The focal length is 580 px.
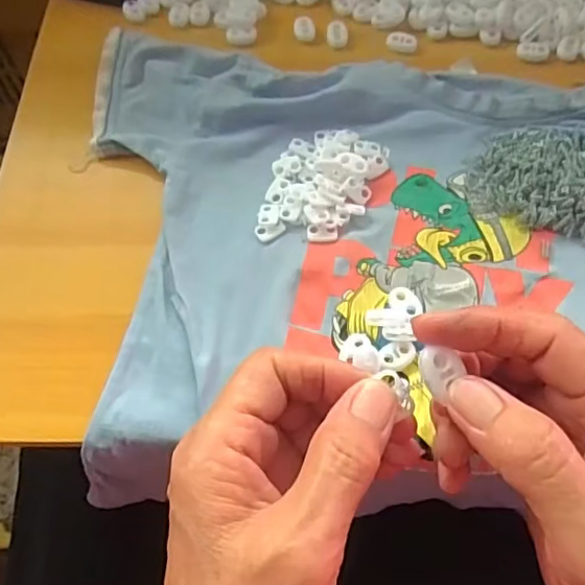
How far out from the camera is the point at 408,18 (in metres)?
0.436

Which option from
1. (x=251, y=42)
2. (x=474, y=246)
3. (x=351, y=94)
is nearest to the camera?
(x=474, y=246)

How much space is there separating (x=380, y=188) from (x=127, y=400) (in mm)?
199

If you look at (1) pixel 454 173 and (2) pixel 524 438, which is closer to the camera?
(2) pixel 524 438

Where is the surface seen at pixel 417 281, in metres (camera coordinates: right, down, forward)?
(0.073, -0.006, 0.340)

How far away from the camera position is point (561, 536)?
17.5 centimetres

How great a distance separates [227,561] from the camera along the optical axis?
0.560ft

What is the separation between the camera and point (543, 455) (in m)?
0.176

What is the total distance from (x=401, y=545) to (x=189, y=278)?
221 millimetres

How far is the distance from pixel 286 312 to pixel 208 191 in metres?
0.097

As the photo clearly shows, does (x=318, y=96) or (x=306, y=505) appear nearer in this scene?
(x=306, y=505)

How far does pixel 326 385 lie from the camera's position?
8.26 inches

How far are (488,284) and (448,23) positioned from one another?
0.216 m

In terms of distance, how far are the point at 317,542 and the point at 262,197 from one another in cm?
24.2

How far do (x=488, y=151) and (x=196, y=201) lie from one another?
19.1 centimetres

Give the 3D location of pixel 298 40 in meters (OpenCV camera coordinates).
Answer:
(0.004, -0.188, 0.434)

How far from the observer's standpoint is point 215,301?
33.6 cm

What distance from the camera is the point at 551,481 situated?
0.175 meters

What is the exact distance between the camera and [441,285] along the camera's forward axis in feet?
1.110

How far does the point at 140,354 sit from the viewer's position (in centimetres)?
32.3

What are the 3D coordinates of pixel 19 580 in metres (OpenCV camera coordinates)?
(-0.177, 0.187, 0.378)

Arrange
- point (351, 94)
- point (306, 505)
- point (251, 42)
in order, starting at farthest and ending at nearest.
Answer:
point (251, 42) → point (351, 94) → point (306, 505)

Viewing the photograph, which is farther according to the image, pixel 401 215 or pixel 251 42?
pixel 251 42
